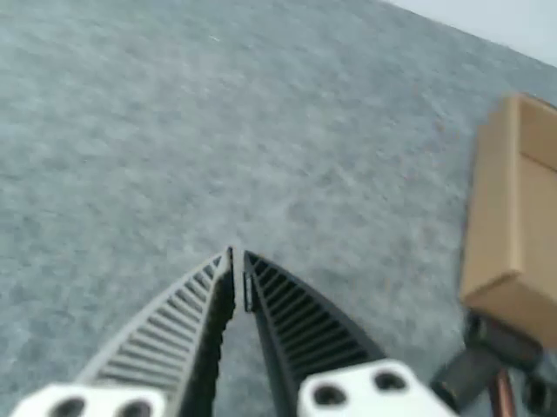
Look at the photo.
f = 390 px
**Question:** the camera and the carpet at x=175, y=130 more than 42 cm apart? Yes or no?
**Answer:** No

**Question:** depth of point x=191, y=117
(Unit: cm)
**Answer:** 23.0 cm

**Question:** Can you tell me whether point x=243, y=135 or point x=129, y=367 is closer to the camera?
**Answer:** Point x=129, y=367

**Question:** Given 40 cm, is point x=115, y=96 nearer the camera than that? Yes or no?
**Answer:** Yes

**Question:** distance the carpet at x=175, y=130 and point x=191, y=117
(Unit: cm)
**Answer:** 1.4 cm

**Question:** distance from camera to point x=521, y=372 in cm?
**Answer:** 19.1 cm

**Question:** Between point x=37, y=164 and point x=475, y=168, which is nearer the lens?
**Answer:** Point x=37, y=164

